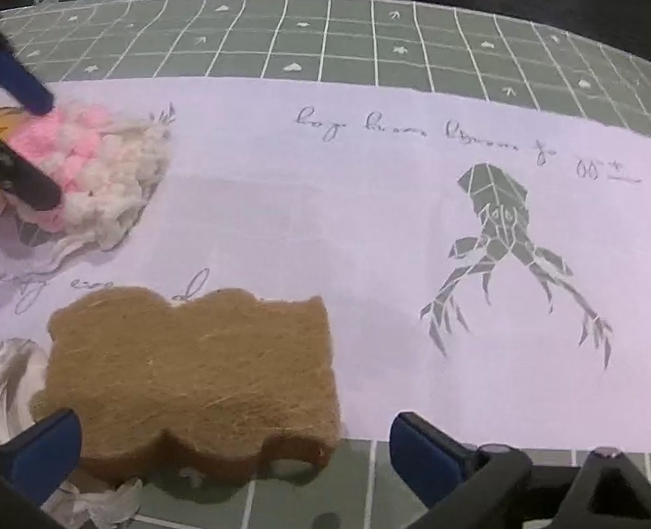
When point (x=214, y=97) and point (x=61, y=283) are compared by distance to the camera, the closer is point (x=61, y=283).
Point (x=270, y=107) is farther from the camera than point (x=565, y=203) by 5.4 centimetres.
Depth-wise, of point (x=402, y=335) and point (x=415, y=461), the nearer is point (x=415, y=461).
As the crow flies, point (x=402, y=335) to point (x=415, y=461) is 12.2 centimetres.
